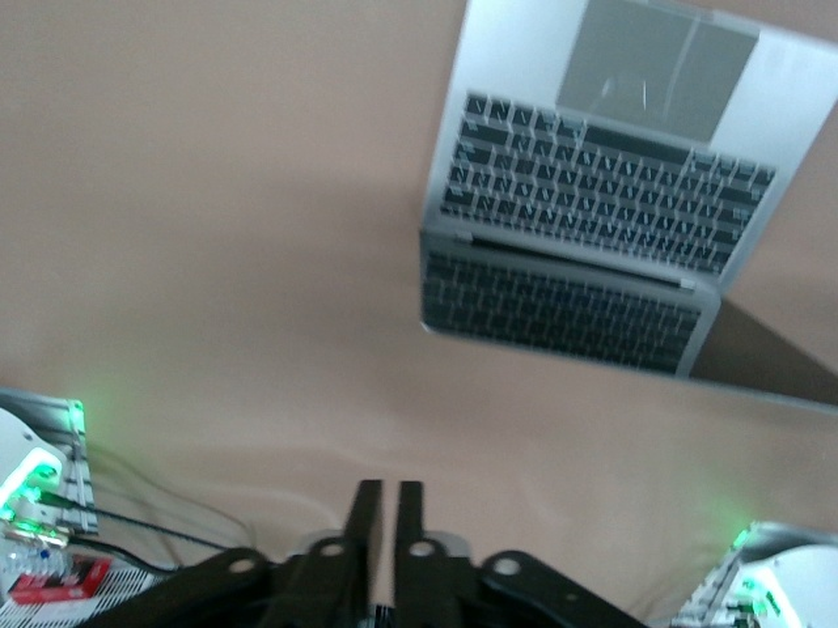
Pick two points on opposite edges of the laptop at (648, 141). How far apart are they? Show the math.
Actual size: about 30.3 cm
Edges: (447, 96), (794, 174)
Size in pixels = sqrt((794 - 447)^2 + (174 - 96)^2) = 356 px
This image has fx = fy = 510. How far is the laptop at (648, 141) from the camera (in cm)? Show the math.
Depth = focal length * actual size / size in pixels = 510 * 30.3 / 356 = 43.4 cm
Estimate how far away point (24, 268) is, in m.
0.470
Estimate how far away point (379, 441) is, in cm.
56.9
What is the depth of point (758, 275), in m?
0.475
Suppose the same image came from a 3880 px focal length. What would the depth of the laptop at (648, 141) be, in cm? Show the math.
Depth = focal length * actual size / size in pixels = 3880 * 30.3 / 356 = 330.2 cm
